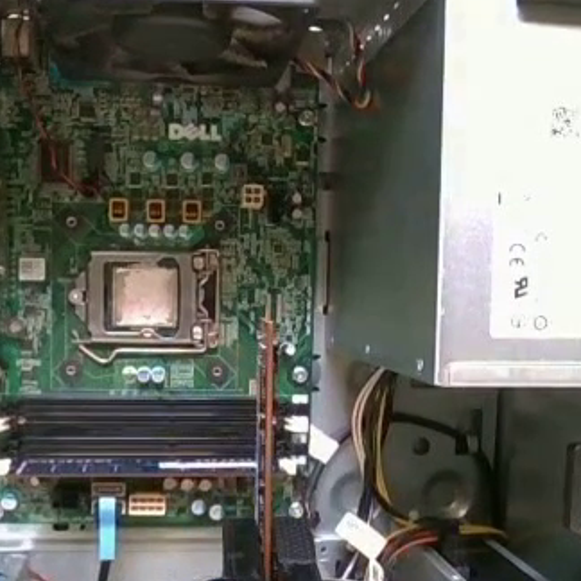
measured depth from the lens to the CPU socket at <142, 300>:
360 mm
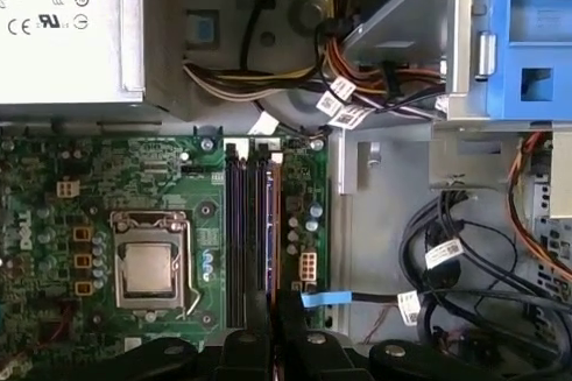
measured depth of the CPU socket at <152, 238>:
306 mm
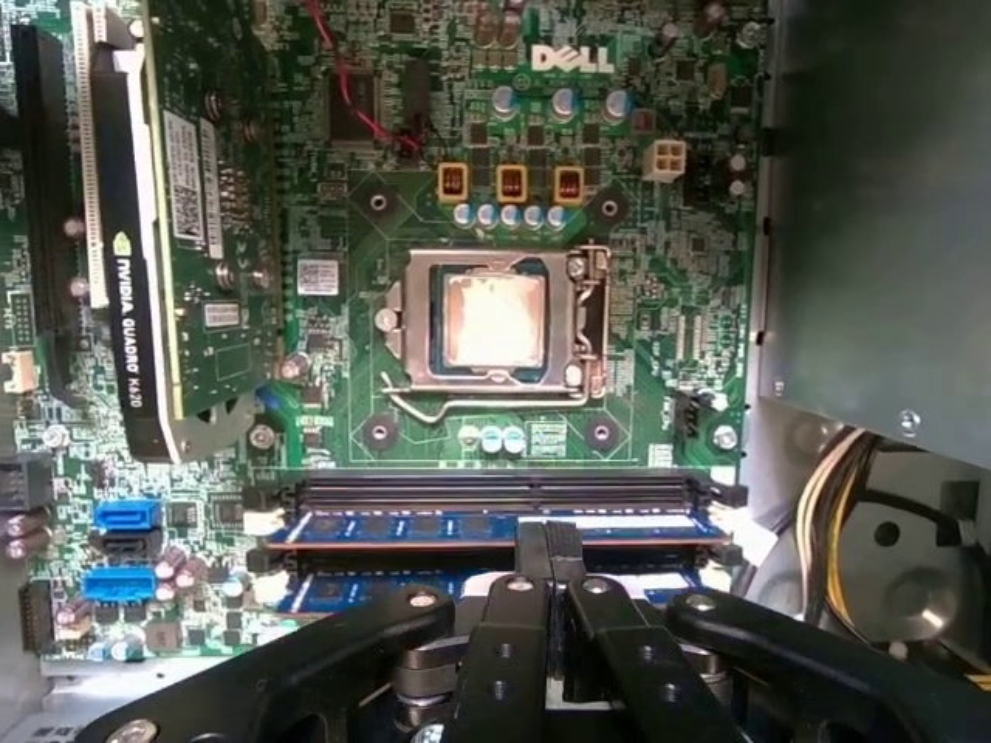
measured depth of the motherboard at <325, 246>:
198 mm
